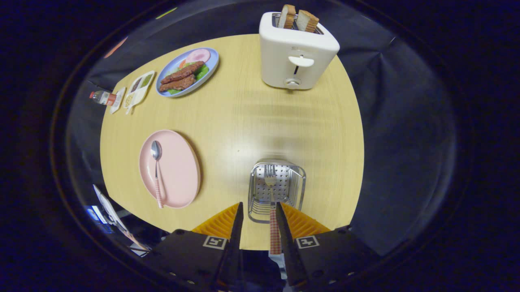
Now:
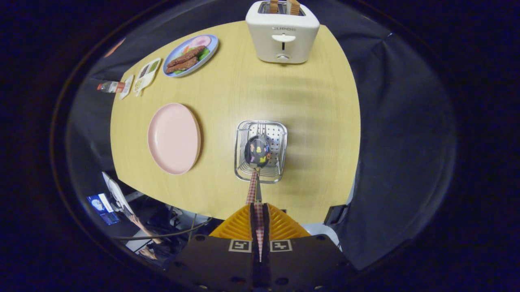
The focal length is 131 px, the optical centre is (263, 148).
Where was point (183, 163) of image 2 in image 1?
[181, 197]
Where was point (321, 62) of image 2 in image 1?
[327, 87]
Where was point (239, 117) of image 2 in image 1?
[243, 151]
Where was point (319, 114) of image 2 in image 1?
[326, 146]
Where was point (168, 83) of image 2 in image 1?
[161, 103]
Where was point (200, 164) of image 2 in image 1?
[201, 199]
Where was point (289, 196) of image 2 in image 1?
hidden
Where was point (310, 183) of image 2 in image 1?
[316, 214]
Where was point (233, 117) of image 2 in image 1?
[236, 151]
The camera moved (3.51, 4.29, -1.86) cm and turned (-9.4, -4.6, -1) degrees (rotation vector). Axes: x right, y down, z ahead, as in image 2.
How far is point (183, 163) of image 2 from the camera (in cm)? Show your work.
Match in image 1: (181, 197)
Lens distortion: too large to triangulate
Depth ≈ 31.0 cm
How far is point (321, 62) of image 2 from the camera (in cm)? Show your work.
Match in image 1: (327, 87)
Lens distortion: too large to triangulate
Depth ≈ 24.6 cm
